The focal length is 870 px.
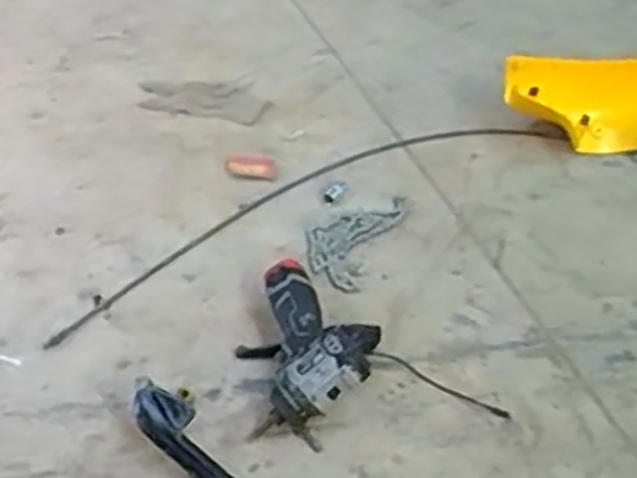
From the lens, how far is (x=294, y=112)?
1372mm

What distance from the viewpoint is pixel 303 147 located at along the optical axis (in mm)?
1307

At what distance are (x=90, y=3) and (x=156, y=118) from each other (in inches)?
11.58

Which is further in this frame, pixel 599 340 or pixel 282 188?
pixel 282 188

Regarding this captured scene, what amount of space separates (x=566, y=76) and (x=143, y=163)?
2.095ft

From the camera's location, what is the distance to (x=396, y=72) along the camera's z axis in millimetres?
1482

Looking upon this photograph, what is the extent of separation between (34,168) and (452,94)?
2.194 ft

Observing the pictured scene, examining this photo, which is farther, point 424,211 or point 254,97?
point 254,97

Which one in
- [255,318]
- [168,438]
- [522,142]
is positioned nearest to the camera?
[168,438]

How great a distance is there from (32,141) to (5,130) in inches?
1.68

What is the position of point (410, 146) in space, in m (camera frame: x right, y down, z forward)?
(0.140, -0.140, 1.324)

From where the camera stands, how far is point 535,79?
1.325 m

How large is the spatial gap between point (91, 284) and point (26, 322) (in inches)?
3.53

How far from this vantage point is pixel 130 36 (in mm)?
1449

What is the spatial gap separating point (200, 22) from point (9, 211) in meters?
0.523

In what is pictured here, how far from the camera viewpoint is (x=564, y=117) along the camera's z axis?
129.1cm

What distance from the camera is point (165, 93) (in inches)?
53.79

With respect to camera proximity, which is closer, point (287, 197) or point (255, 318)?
point (255, 318)

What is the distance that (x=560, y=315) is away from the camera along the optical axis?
1.075m

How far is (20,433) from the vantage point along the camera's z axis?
901mm

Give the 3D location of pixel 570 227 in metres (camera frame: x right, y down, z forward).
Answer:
(0.348, -0.016, 1.209)

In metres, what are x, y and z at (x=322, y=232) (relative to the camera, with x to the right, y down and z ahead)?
(0.006, -0.009, 1.150)

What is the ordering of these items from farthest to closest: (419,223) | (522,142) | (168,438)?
(522,142)
(419,223)
(168,438)
